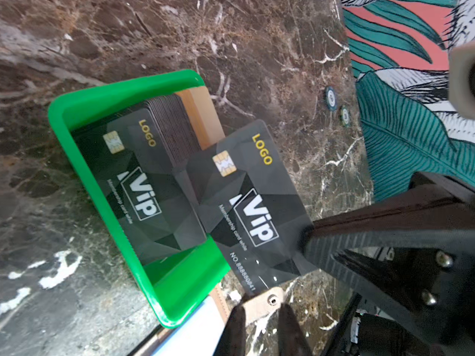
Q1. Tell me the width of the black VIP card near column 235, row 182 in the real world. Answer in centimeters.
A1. 5.0 cm

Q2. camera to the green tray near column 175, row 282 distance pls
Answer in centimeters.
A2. 17.7 cm

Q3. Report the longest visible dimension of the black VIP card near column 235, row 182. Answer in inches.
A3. 3.2 in

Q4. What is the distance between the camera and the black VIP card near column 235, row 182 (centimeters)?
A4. 12.7 cm

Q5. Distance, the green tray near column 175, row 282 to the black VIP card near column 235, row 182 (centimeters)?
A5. 9.6 cm

